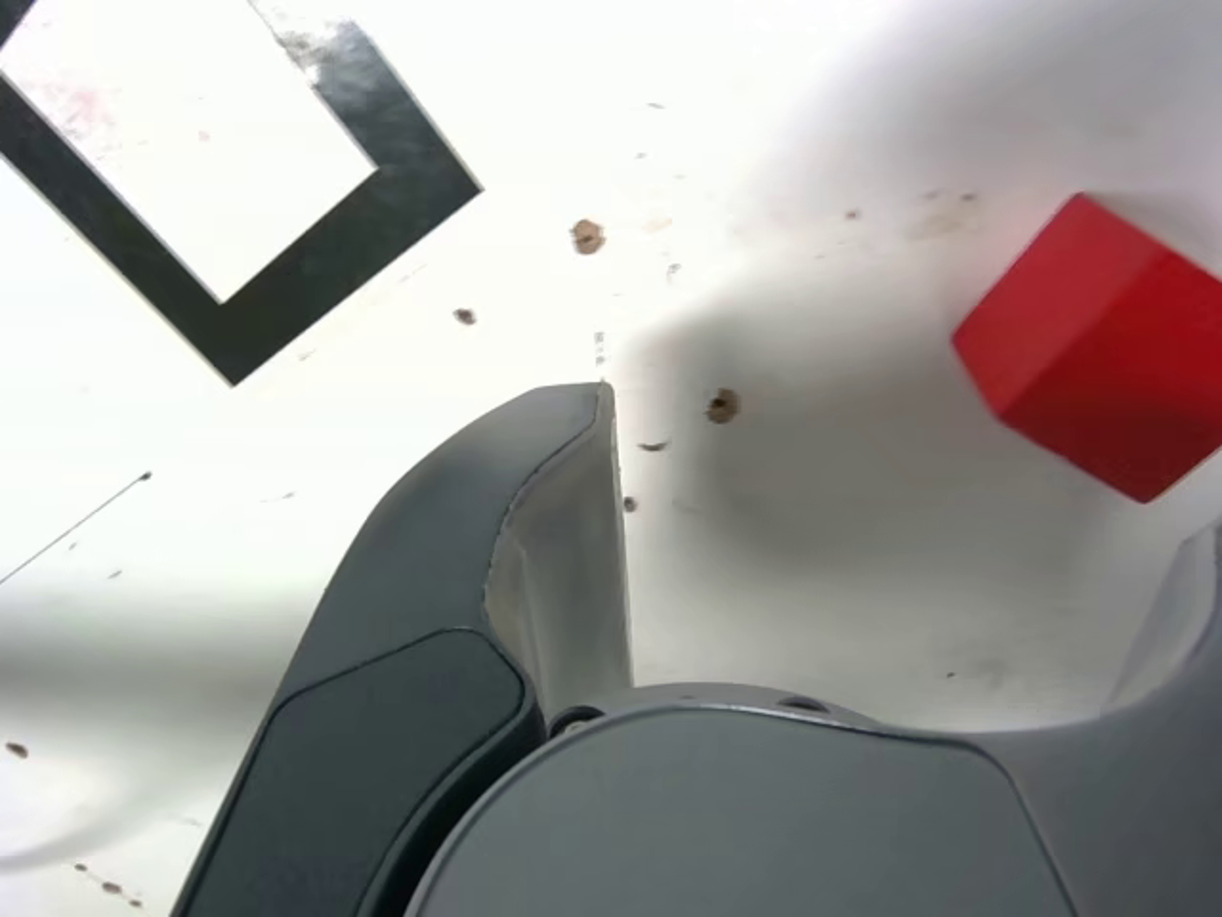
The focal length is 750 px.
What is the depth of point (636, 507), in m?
0.22
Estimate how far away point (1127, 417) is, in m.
0.14
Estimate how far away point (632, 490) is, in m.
0.21
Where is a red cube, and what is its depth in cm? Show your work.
Pixel: (1110, 346)
Endpoints: (1050, 450), (1175, 250)
Size in pixels = sqrt((1175 - 1050)^2 + (450 - 250)^2) = 236 px
Actual size: about 4.1 cm
Distance = focal length * actual size / size in pixels = 750 * 4.1 / 236 = 13.0 cm
